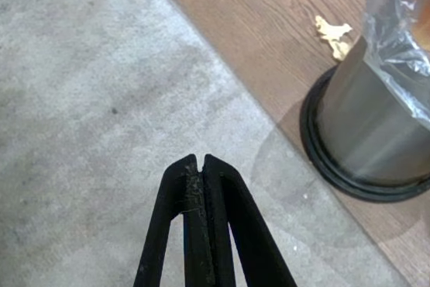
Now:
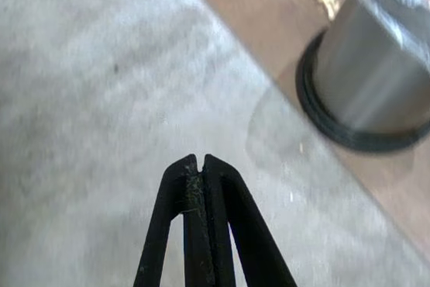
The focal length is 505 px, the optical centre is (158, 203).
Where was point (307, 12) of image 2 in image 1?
[311, 50]
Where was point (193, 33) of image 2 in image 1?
[193, 73]
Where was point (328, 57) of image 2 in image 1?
[334, 102]
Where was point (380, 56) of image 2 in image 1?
[388, 109]
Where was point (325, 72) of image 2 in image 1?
[329, 116]
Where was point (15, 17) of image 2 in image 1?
[10, 55]
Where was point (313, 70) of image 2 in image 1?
[317, 112]
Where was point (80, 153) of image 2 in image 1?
[77, 201]
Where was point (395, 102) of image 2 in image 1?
[403, 155]
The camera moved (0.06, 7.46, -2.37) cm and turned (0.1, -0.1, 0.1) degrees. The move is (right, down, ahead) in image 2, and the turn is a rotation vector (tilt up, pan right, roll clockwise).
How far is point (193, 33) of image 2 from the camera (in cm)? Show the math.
Match in image 1: (193, 73)
Lens distortion: small
Without the rotation = (193, 73) rotated by (-0.1, 0.1, -0.1) degrees = (194, 74)
Parallax in y = 74 - 33 = 41 px
Pixels from centre = 74 - 203 = -129 px
Depth = (focal length * move down - pixels from centre * move ahead) / parallax = (505 * 7.46 - (-129) * (-2.37)) / 41 = (3767.3 - 305.73) / 41 = 3461.57 / 41 = 84.4 cm
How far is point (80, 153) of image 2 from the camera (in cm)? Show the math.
Match in image 1: (77, 201)
Lens distortion: small
Without the rotation = (77, 201) rotated by (-0.1, 0.1, -0.1) degrees = (78, 202)
Parallax in y = 202 - 153 = 49 px
Pixels from centre = 202 - 203 = -1 px
Depth = (focal length * move down - pixels from centre * move ahead) / parallax = (505 * 7.46 - (-1) * (-2.37)) / 49 = (3767.3 - 2.37) / 49 = 3764.93 / 49 = 76.8 cm
